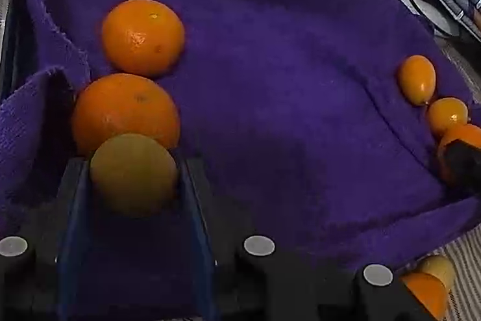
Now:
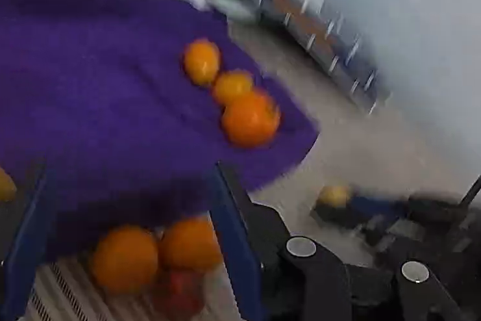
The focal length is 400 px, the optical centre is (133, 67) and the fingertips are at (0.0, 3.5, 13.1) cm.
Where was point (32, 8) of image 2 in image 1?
out of view
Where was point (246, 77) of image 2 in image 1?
[461, 105]
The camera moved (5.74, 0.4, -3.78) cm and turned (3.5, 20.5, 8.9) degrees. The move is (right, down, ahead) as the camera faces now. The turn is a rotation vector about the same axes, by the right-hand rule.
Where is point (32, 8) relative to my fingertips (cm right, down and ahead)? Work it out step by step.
In image 1: out of view, so can't triangulate
Depth by eye ≈ 32.6 cm
Right of the camera ≈ -8.5 cm
Down from the camera ≈ -5.0 cm
Offset = (right, down, depth) − fingertips = (-8.5, -5.0, 32.6) − (0.0, 3.5, 13.1) = (-8.5, -8.5, 19.5) cm
If I closed now, would that point be between the fingertips? no
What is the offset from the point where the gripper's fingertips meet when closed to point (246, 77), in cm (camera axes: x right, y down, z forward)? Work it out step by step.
In image 1: (461, 105)
Lens distortion: too large to triangulate
Depth by eye ≈ 32.4 cm
Right of the camera ≈ 9.4 cm
Down from the camera ≈ 0.8 cm
Offset = (right, down, depth) − fingertips = (9.4, 0.8, 32.4) − (0.0, 3.5, 13.1) = (9.4, -2.7, 19.3) cm
If I closed now, would that point be between the fingertips? no
